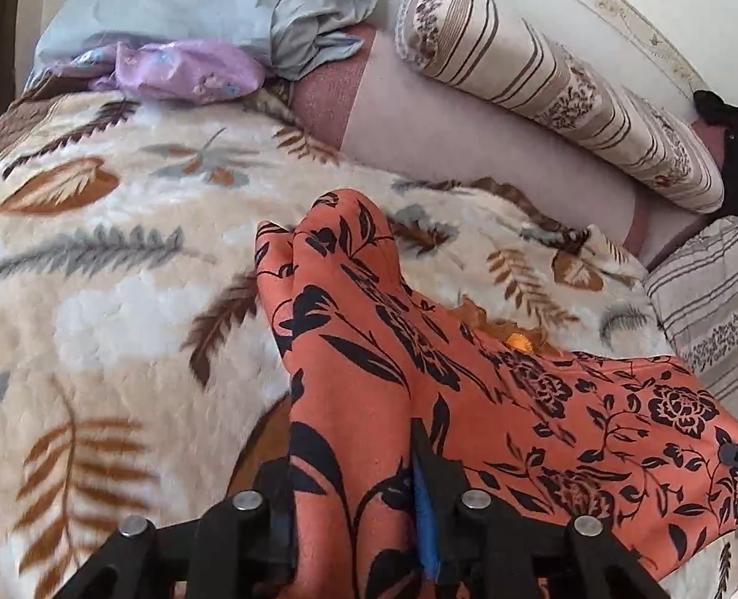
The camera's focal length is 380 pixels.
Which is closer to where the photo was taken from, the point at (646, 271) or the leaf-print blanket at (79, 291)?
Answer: The leaf-print blanket at (79, 291)
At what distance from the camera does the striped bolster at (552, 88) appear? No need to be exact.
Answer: 448 mm
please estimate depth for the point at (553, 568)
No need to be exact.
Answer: 60 mm
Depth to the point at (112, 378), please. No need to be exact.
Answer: 209 mm
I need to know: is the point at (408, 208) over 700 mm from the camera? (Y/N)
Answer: N
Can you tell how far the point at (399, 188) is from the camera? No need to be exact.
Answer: 541 mm
